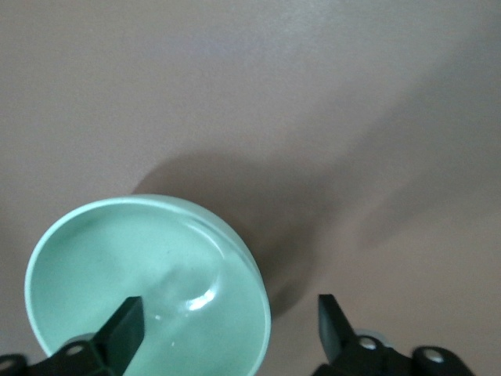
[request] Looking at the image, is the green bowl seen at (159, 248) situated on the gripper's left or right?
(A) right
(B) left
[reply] (B)
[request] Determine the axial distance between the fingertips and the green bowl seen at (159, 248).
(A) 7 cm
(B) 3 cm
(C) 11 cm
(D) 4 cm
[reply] (B)
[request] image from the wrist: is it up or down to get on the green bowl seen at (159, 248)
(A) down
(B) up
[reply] (B)
